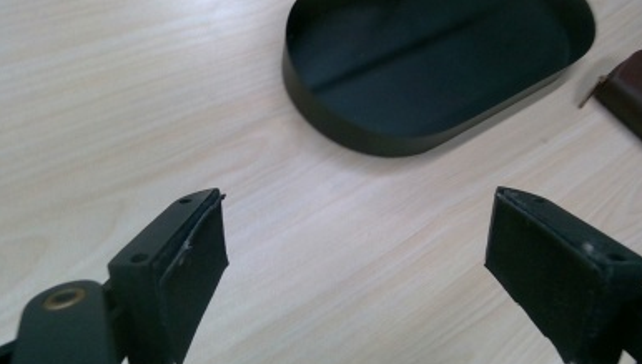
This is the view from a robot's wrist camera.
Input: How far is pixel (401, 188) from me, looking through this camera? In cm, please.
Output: The camera is 24.8 cm from pixel (401, 188).
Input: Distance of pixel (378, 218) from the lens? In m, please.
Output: About 0.236 m.
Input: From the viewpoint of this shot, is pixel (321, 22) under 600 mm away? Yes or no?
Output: yes
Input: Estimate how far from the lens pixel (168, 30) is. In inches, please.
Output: 10.7 in or so.
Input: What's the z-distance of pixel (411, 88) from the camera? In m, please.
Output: The depth is 0.287 m.
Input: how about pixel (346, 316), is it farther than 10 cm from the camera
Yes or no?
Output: yes
